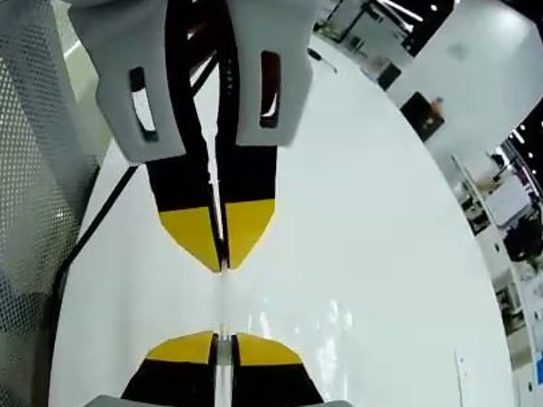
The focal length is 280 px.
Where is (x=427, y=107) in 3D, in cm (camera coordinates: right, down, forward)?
(140.8, -80.5, 209.6)

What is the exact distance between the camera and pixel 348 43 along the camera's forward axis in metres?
4.79

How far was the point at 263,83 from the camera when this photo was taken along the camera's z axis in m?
0.09

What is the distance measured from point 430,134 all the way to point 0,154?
268.3 centimetres

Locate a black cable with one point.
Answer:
[107,206]

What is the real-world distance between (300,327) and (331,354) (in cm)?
4.7

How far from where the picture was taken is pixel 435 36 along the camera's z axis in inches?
83.95

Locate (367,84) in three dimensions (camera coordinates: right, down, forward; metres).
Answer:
(0.514, -0.594, 1.294)

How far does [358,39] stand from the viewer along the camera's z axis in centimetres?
462.8

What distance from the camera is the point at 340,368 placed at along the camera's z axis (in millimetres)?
244

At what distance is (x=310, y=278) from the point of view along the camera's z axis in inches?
11.41

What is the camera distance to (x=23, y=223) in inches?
5.42

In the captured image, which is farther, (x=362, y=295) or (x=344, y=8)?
(x=344, y=8)

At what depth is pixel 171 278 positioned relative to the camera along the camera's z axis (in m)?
0.20

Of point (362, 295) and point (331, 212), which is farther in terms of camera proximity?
point (331, 212)

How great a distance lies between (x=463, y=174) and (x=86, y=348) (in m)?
2.70

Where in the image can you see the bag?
(218,302)

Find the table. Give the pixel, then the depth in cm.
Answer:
[380,255], 39.9 cm

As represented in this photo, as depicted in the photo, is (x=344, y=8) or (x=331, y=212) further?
(x=344, y=8)

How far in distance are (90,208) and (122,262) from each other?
0.173 ft
